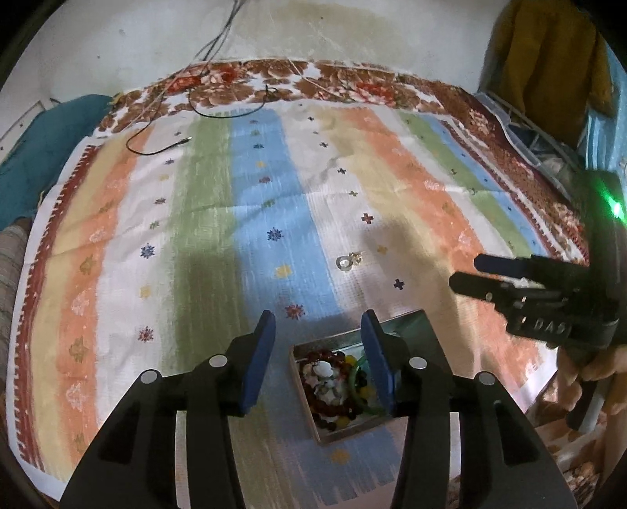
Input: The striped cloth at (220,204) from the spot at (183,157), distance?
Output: My estimate is 17.8cm.
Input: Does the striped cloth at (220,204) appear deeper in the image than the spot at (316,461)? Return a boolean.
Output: True
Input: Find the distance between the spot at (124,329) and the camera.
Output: The camera is 21.5cm from the spot at (124,329).
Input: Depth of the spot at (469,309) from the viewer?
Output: Somewhere near 30.0cm.
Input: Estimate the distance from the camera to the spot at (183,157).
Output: It's 40.3cm away.
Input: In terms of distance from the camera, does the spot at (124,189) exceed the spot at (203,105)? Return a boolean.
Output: False
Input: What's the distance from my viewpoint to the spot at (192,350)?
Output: Estimated at 22.4cm.
